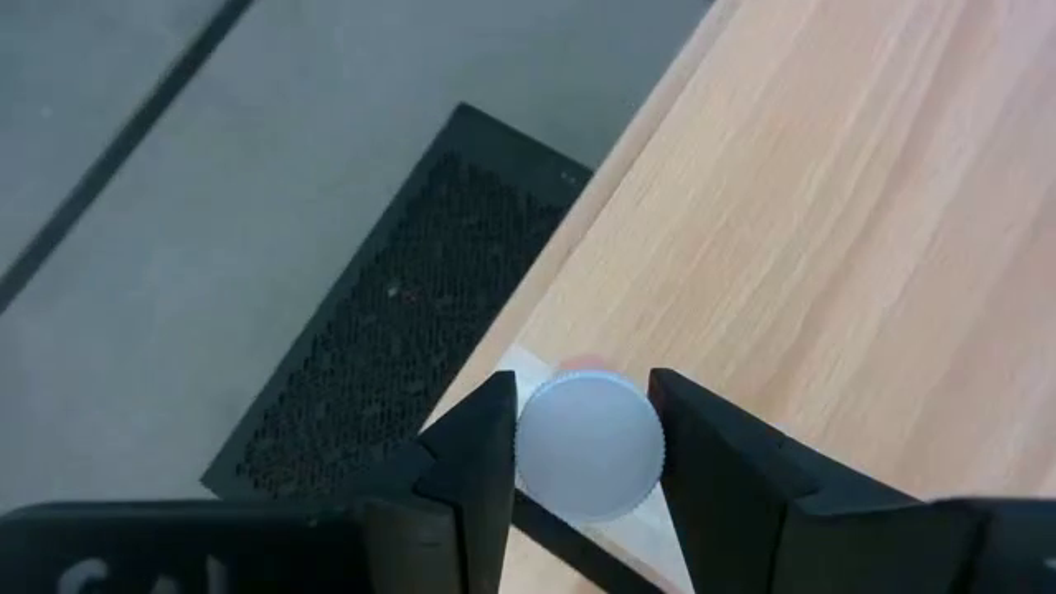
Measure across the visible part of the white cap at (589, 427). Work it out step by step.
Actual size ≈ 2.6 cm
Opposite edges: (589, 372), (589, 520)
Apparent size = 520 - 372 = 148 px
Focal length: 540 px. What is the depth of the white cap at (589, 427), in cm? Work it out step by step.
Depth = focal length * actual size / apparent size = 540 * 2.6 / 148 = 9.5 cm
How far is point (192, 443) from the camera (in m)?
1.243
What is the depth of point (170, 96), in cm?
145.9
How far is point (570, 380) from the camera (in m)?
0.096
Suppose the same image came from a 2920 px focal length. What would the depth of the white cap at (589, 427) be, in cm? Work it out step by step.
Depth = focal length * actual size / apparent size = 2920 * 2.6 / 148 = 51.3 cm
